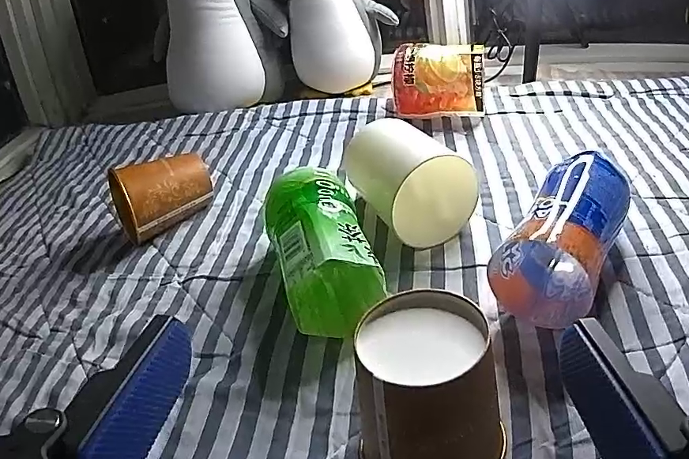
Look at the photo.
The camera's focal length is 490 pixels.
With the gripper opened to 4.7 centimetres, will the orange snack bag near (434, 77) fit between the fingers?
No.
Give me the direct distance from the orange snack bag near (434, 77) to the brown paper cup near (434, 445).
Around 39.8 centimetres.
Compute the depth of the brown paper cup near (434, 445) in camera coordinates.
Around 17.5 centimetres.
